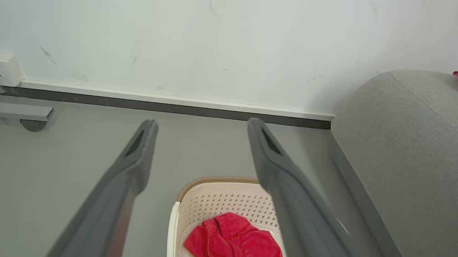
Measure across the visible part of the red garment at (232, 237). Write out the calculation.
Physical size ≈ 18.8 cm
Edge pixels: (187, 237), (272, 237)
Size in pixels = 272 − 187 = 85 px
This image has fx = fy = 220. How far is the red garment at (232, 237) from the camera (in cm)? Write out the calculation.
Distance from the camera = focal length × physical size / size in pixels = 220 × 18.8 / 85 = 48.7 cm
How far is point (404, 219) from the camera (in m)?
0.420
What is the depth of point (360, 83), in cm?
73.1
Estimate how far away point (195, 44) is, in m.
0.654
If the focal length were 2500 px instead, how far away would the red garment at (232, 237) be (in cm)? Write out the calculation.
Distance from the camera = focal length × physical size / size in pixels = 2500 × 18.8 / 85 = 552.9 cm
